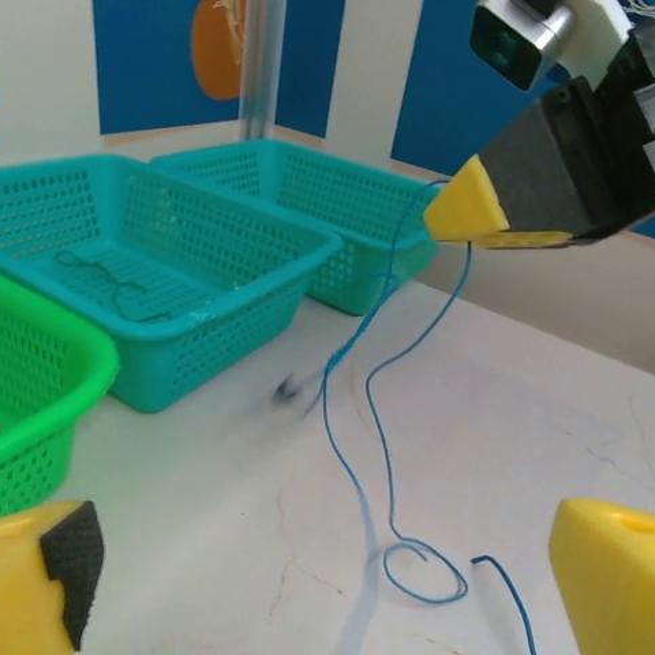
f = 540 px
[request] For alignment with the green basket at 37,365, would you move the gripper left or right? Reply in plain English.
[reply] Measured against the claw, the green basket at 37,365 lies left.
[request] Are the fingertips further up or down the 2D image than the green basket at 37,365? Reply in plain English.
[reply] In the 2D image, the fingertips appear further down.
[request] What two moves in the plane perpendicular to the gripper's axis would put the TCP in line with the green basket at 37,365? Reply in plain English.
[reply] The in-plane displacement from the gripper axis to the green basket at 37,365 amounts to 19.3 cm to the left and 10.9 cm down.
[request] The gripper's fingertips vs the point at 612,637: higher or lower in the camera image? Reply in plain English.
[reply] In the camera image, the gripper's fingertips appear higher than the point at 612,637.
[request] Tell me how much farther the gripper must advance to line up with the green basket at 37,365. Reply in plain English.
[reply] The gripper's remaining advance to be level with the green basket at 37,365 is 24.5 cm.
